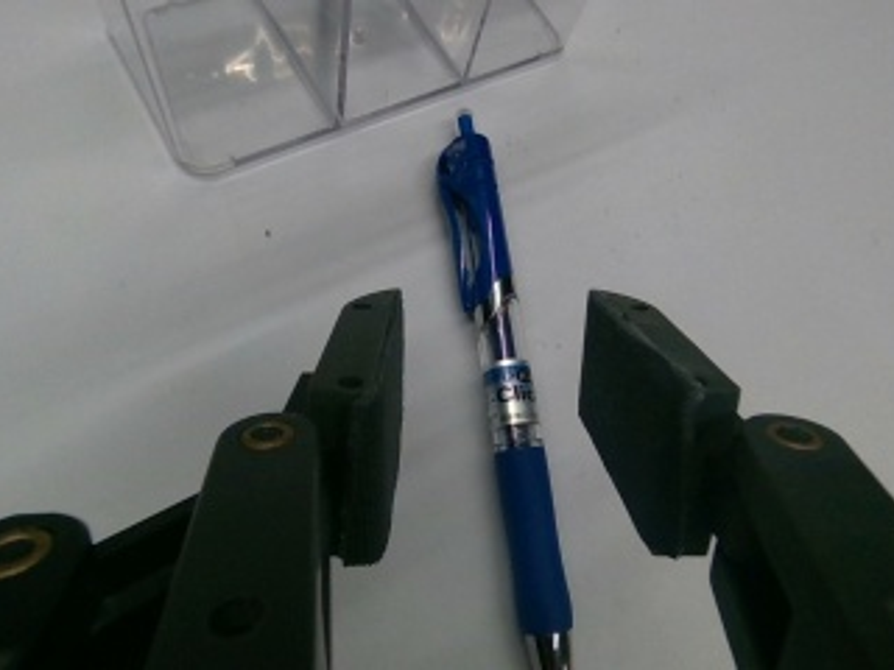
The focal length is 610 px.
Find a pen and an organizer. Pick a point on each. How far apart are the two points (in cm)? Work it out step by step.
Pen: at (467, 180), depth ≈ 16.0 cm
Organizer: at (261, 73), depth ≈ 16.7 cm
Difference across the image ≈ 6.5 cm
Depth difference = 16.7 - 16.0 = 0.7 cm
Total distance = sqrt(difference across the image^2 + depth difference^2) = sqrt(6.5^2 + 0.7^2) = 6.5 cm
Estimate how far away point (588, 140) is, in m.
0.18
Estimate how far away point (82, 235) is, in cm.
14.3
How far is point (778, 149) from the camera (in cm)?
20.1
